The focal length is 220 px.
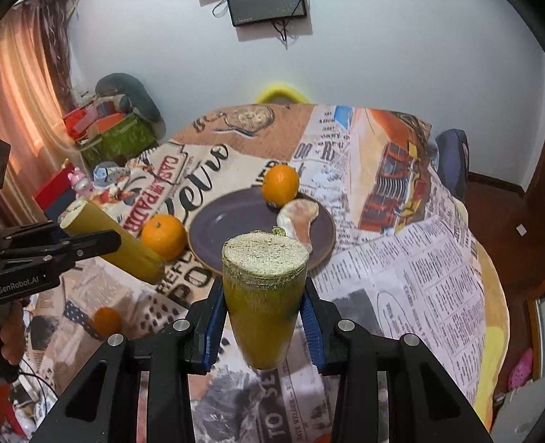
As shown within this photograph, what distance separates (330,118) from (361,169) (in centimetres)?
20.4

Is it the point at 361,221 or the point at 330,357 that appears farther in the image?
the point at 361,221

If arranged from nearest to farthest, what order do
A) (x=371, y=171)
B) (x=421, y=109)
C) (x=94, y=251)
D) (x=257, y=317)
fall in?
(x=257, y=317), (x=94, y=251), (x=371, y=171), (x=421, y=109)

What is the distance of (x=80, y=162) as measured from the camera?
45.83 inches

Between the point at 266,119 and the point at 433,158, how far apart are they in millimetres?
498

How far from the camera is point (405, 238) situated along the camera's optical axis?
0.858 ft

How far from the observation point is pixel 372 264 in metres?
0.243

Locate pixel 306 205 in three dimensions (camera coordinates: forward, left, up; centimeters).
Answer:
(32.1, -4.9, 2.3)

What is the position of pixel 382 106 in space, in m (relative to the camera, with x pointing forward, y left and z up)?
(1.057, -0.643, 0.667)

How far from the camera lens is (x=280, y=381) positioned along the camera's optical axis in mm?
169

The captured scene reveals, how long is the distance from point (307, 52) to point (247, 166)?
3.211 ft

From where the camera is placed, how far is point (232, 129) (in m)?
0.501

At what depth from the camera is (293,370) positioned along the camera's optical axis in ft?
0.577

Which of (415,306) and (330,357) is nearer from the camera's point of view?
(330,357)

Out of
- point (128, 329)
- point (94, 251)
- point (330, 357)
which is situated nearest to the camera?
point (330, 357)

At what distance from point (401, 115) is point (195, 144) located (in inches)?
20.98

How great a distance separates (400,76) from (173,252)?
134.6 centimetres

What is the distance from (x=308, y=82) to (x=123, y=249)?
1.264 m

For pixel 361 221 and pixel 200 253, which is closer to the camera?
pixel 200 253

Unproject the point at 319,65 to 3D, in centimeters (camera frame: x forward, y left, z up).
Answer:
(98.5, -26.8, 85.3)

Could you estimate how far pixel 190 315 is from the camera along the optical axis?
0.268 feet

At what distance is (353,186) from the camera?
35.1 centimetres

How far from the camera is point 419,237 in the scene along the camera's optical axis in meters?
0.257
